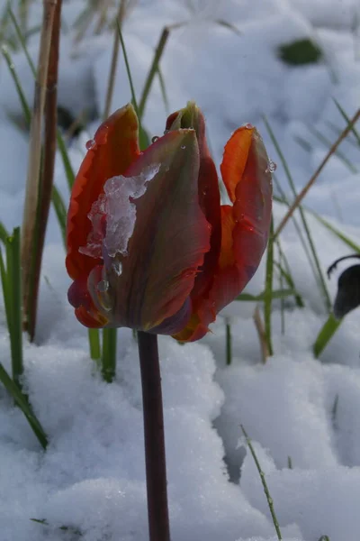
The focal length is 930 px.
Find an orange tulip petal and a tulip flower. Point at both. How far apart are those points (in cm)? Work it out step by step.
Orange tulip petal: pixel (93, 180), depth ~ 23.6 cm
Tulip flower: pixel (166, 225), depth ~ 22.2 cm
Offset in the image plane ~ 2.2 cm
Depth offset = 23.6 - 22.2 = 1.4 cm
Total distance = sqrt(offset in the image plane**2 + depth offset**2) = sqrt(2.2**2 + 1.4**2) = 2.6 cm
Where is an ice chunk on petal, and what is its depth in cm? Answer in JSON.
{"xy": [116, 215], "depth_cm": 22.5}
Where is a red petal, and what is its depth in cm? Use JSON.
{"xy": [238, 226], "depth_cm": 23.5}
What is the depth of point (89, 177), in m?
0.235
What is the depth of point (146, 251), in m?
0.225
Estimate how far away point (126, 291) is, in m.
0.230
